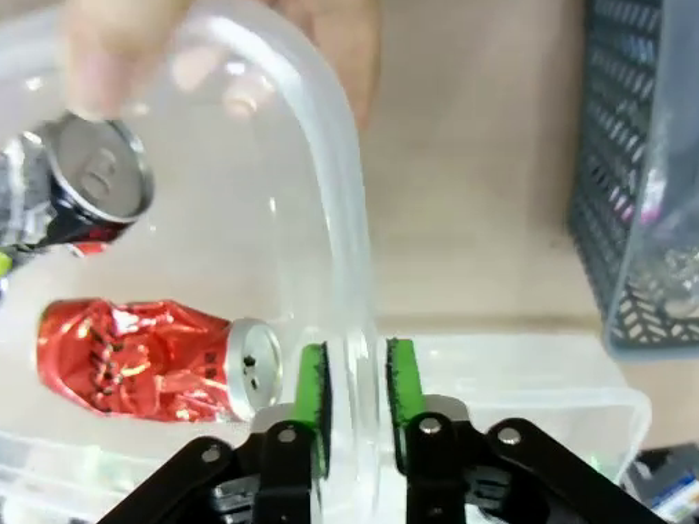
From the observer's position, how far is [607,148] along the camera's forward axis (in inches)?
10.55

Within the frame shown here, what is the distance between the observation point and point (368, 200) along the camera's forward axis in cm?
35.9

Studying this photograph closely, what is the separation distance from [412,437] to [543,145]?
0.917 ft

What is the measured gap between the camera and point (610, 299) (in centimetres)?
26.0

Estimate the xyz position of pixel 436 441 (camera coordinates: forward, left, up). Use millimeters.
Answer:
(104, -19, -39)

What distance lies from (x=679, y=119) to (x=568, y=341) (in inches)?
8.24

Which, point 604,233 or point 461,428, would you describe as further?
point 604,233

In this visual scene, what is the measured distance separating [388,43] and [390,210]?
0.121 meters

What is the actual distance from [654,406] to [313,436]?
1.656 feet

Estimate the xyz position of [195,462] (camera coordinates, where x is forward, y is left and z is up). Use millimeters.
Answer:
(100, 34, -44)

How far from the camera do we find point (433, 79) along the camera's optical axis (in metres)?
0.309

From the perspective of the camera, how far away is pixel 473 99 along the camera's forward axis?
314 millimetres

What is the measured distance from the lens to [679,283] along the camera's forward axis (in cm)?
28.9

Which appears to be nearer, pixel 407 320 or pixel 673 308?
pixel 673 308

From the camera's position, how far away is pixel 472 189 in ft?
1.148

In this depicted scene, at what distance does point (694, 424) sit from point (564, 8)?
49.5 centimetres

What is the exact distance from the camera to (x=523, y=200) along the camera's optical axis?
351 mm

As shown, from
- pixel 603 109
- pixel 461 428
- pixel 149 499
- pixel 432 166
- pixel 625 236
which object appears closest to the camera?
pixel 149 499

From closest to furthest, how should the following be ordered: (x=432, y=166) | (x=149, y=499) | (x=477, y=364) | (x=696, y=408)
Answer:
(x=149, y=499), (x=432, y=166), (x=477, y=364), (x=696, y=408)

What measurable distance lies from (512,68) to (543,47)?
26 millimetres

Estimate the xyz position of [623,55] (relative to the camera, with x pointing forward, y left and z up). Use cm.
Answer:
(23.0, -15.2, 11.4)

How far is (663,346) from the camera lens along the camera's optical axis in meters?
0.265
